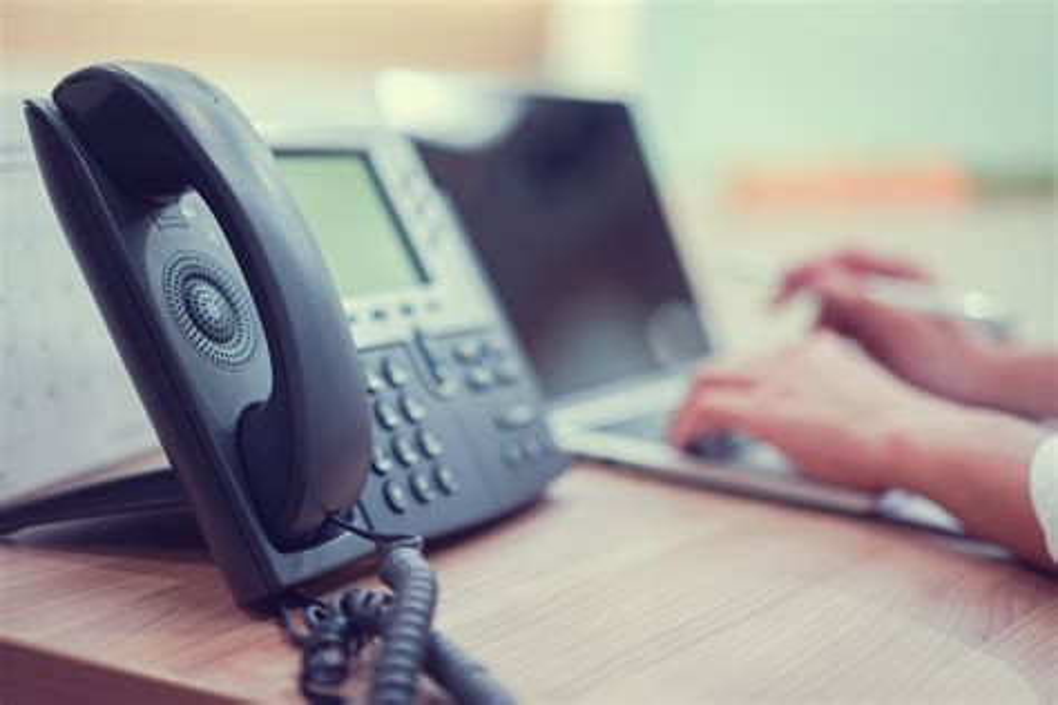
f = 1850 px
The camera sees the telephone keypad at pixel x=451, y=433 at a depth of 88.9 cm.
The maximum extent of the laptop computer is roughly 38.7 cm.
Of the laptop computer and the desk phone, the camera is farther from the laptop computer.
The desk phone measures 24.7 cm across.
